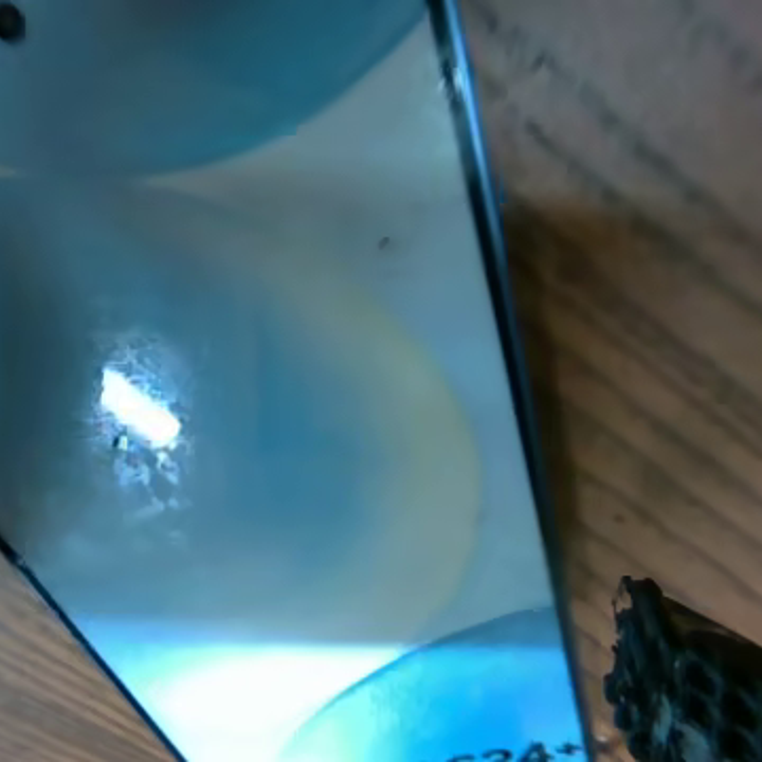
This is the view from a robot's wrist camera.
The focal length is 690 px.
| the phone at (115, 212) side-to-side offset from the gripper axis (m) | left: 0.018 |
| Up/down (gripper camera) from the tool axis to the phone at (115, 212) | up |
